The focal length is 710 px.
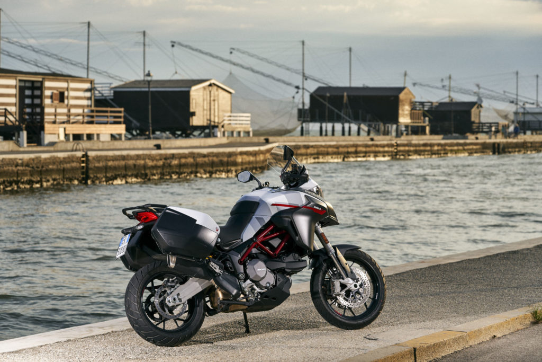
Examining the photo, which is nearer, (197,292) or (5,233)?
(197,292)

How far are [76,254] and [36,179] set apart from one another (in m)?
18.4

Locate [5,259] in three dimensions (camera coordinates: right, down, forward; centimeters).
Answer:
(-568, 169, 1523)

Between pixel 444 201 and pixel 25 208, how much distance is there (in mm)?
16570

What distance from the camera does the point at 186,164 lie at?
42.4 metres

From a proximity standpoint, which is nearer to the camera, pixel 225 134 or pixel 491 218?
pixel 491 218

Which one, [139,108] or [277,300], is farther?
[139,108]

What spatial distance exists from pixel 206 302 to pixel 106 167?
107ft

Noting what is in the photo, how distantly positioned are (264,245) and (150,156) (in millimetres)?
34904

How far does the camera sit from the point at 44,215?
78.3 feet

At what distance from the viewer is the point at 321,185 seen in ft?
129

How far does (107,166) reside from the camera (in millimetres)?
37281

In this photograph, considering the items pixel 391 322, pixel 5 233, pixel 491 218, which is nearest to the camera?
pixel 391 322

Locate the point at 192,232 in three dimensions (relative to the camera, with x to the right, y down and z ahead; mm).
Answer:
(-610, 405, 5562)

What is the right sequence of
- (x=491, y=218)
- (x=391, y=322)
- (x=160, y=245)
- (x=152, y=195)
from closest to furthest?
(x=160, y=245) → (x=391, y=322) → (x=491, y=218) → (x=152, y=195)

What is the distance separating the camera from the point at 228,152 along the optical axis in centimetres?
4538

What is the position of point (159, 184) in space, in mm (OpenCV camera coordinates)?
(-5990, 171, 38281)

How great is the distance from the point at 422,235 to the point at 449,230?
1569 mm

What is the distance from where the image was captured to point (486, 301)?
732 centimetres

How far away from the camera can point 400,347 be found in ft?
17.6

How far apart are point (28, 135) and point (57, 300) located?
36105 millimetres

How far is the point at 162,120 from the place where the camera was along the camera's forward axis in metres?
59.1

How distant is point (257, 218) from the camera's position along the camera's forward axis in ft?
19.2
